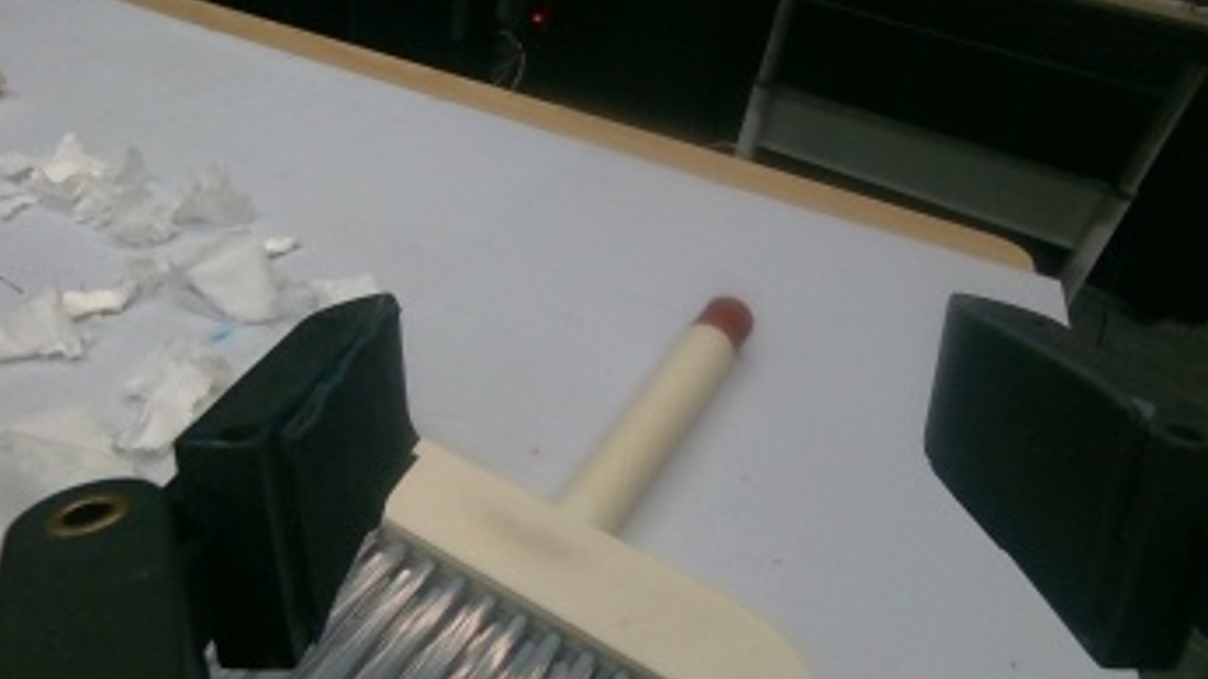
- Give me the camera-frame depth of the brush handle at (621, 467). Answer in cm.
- 25.7 centimetres.
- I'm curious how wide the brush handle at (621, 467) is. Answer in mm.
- 22 millimetres.
